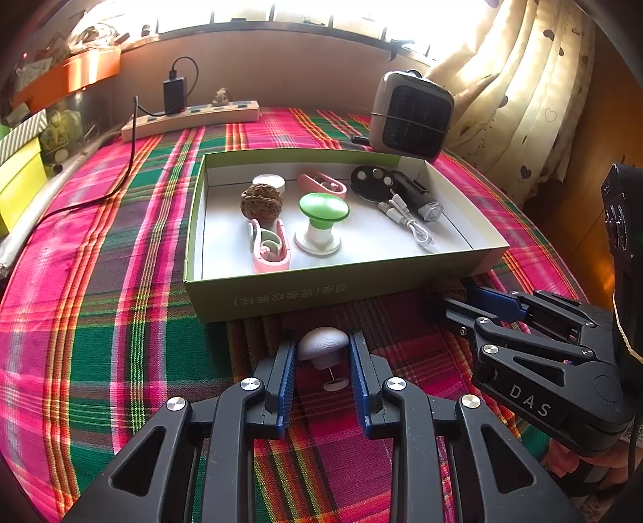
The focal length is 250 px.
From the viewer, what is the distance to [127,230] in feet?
0.517

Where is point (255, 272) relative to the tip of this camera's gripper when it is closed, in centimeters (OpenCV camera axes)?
(-4.1, -3.6, 2.1)

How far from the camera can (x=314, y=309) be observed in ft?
0.469

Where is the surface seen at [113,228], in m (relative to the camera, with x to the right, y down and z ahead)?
(-0.180, -0.039, 0.156)

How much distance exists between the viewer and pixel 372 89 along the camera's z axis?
0.494 metres

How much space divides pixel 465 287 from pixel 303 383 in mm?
121

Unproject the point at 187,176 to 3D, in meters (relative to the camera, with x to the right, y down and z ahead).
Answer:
(-0.137, -0.099, 0.214)

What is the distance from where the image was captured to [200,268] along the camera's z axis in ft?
0.455

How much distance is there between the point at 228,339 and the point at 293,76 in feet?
1.923

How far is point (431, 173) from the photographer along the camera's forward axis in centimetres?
24.7

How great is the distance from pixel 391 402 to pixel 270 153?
0.207m

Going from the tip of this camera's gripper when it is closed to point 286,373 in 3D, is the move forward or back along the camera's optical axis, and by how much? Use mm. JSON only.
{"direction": "back", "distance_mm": 44}

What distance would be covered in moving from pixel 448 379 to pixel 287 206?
0.574 ft

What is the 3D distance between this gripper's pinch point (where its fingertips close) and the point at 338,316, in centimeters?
1.9

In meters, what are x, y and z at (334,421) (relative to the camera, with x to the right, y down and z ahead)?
(0.007, 0.071, 0.104)

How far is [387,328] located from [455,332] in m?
0.042

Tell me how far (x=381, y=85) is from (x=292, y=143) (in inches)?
5.87

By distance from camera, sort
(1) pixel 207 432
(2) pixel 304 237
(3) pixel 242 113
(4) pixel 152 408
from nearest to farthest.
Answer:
(1) pixel 207 432 → (4) pixel 152 408 → (2) pixel 304 237 → (3) pixel 242 113

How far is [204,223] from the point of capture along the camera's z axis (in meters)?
0.170

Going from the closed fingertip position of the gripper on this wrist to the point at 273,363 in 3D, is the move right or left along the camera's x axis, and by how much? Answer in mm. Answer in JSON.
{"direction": "left", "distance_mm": 19}

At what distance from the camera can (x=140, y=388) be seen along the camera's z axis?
0.093m

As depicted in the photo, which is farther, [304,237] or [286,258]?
[304,237]

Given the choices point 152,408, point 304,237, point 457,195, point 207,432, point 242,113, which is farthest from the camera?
point 242,113

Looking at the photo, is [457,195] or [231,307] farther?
[457,195]

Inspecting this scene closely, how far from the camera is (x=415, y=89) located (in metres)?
0.244

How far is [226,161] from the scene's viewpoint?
190 mm

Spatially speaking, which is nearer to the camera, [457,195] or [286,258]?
[286,258]
